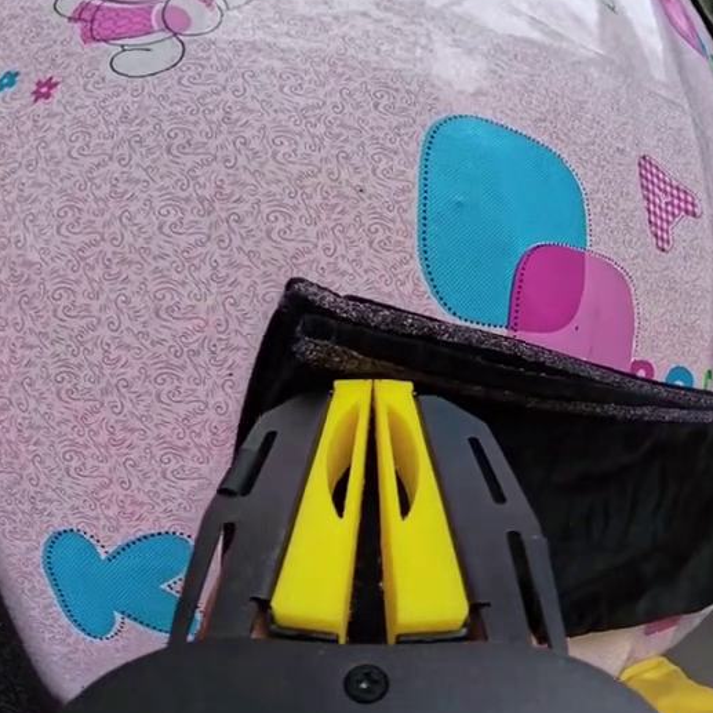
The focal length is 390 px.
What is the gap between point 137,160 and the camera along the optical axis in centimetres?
17.3

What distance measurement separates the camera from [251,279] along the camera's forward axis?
196 millimetres

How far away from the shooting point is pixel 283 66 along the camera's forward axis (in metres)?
0.191

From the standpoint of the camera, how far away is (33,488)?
16.4 cm

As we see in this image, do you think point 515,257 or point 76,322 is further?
point 515,257

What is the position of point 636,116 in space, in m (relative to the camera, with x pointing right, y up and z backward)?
(0.271, 0.242, -0.282)

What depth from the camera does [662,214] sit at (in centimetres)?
29.6

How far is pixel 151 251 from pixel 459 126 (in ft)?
0.658

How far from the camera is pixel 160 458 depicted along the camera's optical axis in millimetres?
186

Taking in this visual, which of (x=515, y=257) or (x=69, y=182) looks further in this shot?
(x=515, y=257)

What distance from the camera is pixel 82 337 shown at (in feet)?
0.561

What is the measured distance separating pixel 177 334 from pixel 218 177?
8.5cm

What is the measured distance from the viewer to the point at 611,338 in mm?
279

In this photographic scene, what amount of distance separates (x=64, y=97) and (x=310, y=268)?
0.180 meters

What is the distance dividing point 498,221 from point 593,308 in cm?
10.9

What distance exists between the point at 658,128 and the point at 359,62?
0.329m

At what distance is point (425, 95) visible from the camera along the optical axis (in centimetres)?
21.7

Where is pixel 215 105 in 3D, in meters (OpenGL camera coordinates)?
(-0.076, 0.139, -0.182)

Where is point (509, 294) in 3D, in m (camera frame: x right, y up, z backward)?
(0.100, 0.042, -0.243)

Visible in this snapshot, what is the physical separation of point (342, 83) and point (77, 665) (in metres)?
0.414
